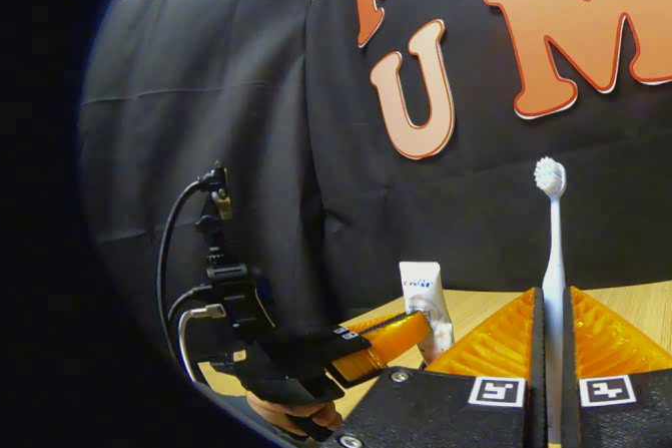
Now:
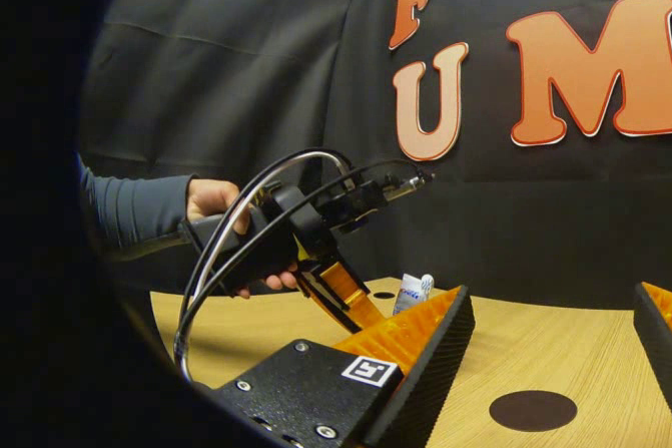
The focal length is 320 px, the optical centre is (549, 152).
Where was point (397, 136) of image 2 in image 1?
[389, 138]
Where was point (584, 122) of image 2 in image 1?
[596, 78]
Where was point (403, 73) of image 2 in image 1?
[379, 69]
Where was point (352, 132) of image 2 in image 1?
[340, 146]
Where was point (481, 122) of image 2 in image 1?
[477, 102]
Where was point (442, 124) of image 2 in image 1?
[434, 113]
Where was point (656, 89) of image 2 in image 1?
[671, 28]
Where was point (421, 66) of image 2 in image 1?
[396, 56]
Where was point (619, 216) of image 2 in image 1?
[660, 178]
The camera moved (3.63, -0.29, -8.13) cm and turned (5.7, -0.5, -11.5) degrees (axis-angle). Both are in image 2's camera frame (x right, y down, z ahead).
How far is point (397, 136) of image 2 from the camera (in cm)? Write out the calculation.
In image 1: (389, 138)
Lens distortion: too large to triangulate
Estimated depth ≈ 88.4 cm
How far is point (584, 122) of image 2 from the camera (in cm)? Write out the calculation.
In image 1: (596, 78)
Lens distortion: too large to triangulate
Estimated depth ≈ 58.9 cm
